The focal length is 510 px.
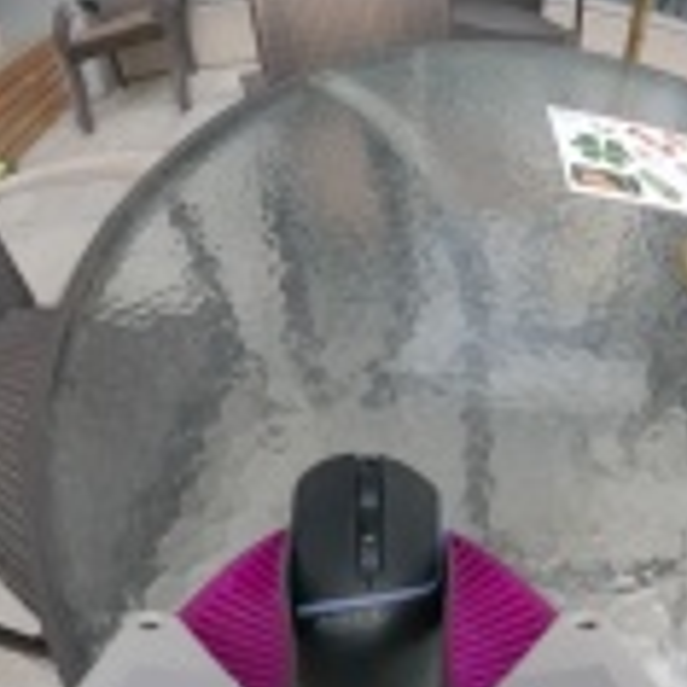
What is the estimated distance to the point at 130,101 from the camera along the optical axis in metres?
2.369

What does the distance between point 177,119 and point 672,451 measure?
2.406 m

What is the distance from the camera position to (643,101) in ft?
1.530

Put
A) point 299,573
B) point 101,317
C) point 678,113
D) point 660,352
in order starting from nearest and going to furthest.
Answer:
point 299,573 < point 660,352 < point 101,317 < point 678,113

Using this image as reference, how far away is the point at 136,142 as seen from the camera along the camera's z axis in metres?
2.038

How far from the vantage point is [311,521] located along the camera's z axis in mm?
136

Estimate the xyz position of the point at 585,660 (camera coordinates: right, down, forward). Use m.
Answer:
(0.047, 0.063, 0.078)

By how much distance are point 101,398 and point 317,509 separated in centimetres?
18.4

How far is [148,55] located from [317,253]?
9.415ft

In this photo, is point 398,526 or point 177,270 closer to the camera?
point 398,526

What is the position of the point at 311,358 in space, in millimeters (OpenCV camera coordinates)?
(-17, 8, 275)

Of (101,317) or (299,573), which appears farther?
(101,317)

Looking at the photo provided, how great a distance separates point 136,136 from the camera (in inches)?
81.94

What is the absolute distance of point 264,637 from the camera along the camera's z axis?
95 mm

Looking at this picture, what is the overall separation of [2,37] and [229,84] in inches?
63.71

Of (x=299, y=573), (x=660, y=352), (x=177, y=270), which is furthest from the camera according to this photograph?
(x=177, y=270)

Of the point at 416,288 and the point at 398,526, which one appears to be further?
the point at 416,288

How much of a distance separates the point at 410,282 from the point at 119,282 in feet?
0.645

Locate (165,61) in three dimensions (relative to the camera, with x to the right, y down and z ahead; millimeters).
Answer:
(-1035, -1617, 2476)

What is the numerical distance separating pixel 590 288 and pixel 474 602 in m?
0.241

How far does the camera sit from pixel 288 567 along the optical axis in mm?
128

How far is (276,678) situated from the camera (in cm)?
8.1

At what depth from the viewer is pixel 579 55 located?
0.552 meters
